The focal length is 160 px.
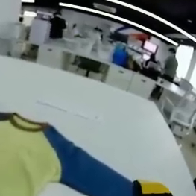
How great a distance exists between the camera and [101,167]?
42.5cm

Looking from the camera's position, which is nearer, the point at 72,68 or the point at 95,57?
the point at 95,57

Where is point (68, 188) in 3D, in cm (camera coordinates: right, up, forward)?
(-5.6, -20.9, 32.0)

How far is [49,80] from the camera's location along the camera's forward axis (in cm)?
90.5

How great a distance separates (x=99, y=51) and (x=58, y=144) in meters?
2.269

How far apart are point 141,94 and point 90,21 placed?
4682mm

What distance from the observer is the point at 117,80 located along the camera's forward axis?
2520mm

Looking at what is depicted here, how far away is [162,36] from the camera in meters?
6.198

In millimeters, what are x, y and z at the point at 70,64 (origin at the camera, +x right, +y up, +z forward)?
(-580, 740, 3410)

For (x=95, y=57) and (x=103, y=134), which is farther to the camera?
(x=95, y=57)

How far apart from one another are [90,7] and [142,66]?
4344 mm

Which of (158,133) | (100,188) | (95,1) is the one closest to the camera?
(100,188)

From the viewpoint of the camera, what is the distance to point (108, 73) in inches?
98.53

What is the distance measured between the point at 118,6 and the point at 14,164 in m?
6.607

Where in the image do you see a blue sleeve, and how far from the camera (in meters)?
(92, 174), 0.387 meters

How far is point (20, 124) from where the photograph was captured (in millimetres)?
452

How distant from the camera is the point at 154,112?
106.8cm

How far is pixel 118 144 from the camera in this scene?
568 mm
